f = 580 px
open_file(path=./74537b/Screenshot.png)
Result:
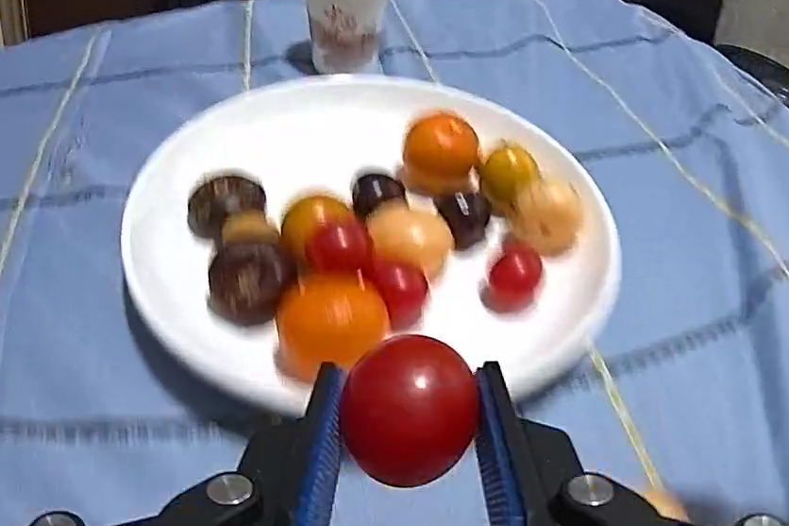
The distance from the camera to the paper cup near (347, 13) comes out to 411mm.
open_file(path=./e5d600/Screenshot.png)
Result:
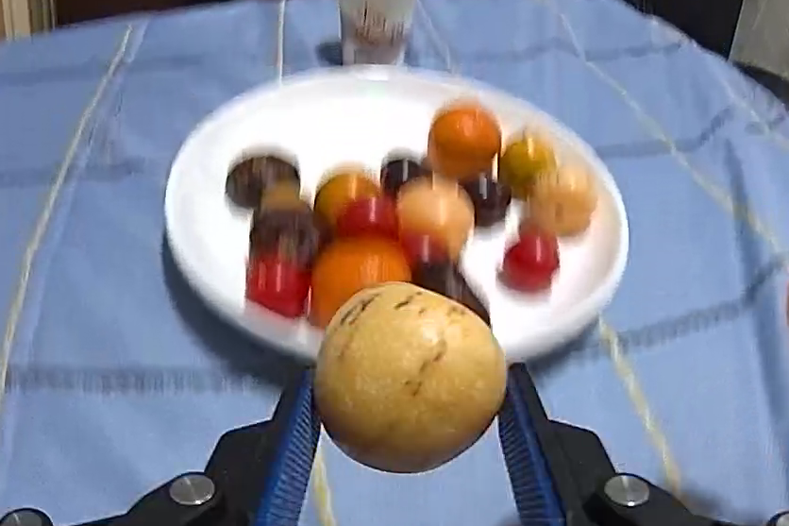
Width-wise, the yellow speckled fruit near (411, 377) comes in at 35mm.
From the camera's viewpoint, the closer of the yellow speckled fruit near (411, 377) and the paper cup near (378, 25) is the yellow speckled fruit.
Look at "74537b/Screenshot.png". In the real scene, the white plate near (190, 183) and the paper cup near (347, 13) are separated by 186mm, point to point.
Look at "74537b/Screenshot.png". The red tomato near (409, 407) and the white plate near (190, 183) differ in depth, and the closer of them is the red tomato.
